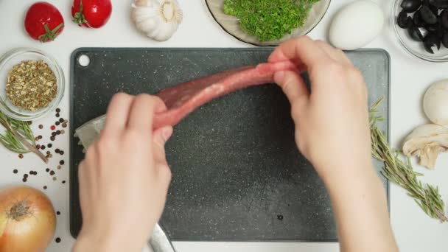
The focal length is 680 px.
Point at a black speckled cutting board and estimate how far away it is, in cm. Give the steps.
Location: (220, 145)
Edges: (72, 81), (386, 187)
Size in pixels = √((386 − 72)² + (187 − 81)²) = 331 px
Physical size ≈ 36.4 cm
Depth = focal length × physical size / size in pixels = 680 × 36.4 / 331 = 74.8 cm
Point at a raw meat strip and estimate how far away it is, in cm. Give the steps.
Location: (212, 89)
Edges: (155, 117), (289, 61)
Size in pixels = √((289 − 155)² + (117 − 61)²) = 145 px
Physical size ≈ 14.3 cm
Depth = focal length × physical size / size in pixels = 680 × 14.3 / 145 = 67.1 cm
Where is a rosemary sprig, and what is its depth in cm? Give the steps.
Location: (403, 171)
Edges: (369, 110), (441, 221)
Size in pixels = √((441 − 369)² + (221 − 110)²) = 132 px
Physical size ≈ 14.2 cm
Depth = focal length × physical size / size in pixels = 680 × 14.2 / 132 = 73.2 cm
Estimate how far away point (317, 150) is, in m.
0.623
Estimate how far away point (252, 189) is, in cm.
75.4
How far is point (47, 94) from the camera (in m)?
0.731
